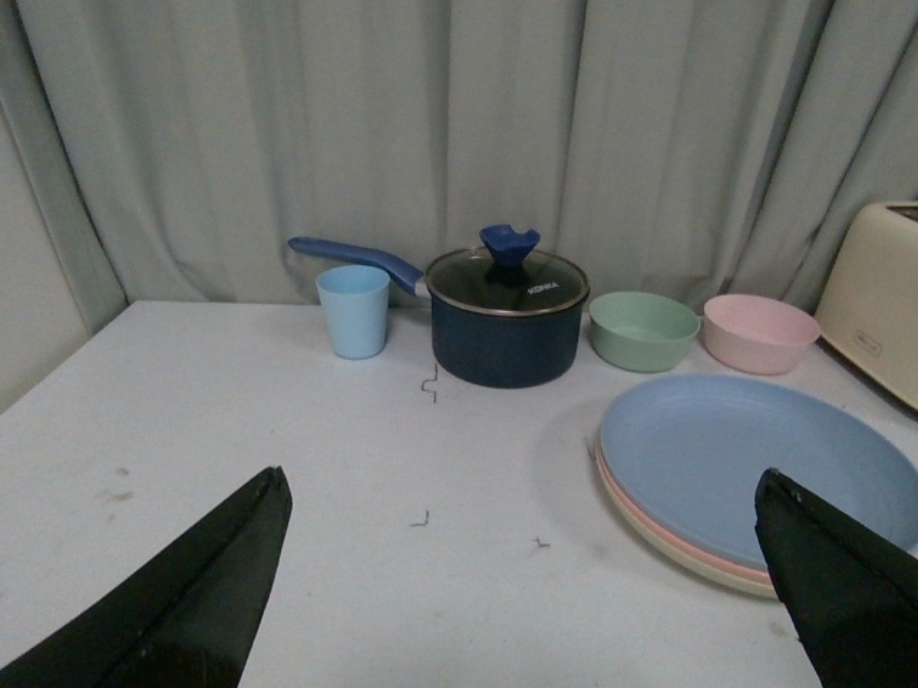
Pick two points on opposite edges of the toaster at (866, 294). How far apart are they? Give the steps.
True span ≈ 18.0 cm
Edges: (866, 207), (866, 373)
Span in the image = 373 − 207 = 166 px
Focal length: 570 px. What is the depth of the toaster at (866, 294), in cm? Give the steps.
Depth = focal length × true span ÷ span in the image = 570 × 18.0 ÷ 166 = 61.8 cm
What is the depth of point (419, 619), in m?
0.359
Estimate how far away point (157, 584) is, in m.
0.070
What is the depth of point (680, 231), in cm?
65.6
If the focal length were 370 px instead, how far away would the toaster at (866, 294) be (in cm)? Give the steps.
Depth = focal length × true span ÷ span in the image = 370 × 18.0 ÷ 166 = 40.1 cm
